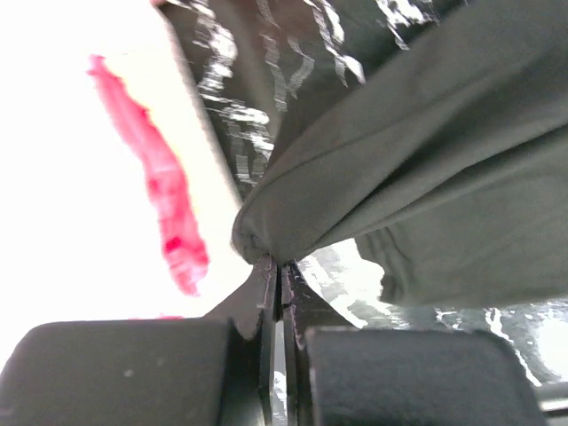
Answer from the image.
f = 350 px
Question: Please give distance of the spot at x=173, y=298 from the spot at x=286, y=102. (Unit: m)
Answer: 0.204 metres.

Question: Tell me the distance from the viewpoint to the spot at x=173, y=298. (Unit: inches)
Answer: 11.0 inches.

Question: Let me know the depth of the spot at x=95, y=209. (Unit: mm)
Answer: 286 millimetres.

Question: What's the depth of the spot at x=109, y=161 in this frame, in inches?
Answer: 10.0 inches.

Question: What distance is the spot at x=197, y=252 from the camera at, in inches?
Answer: 10.8 inches.

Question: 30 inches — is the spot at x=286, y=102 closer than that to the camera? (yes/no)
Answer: Yes.

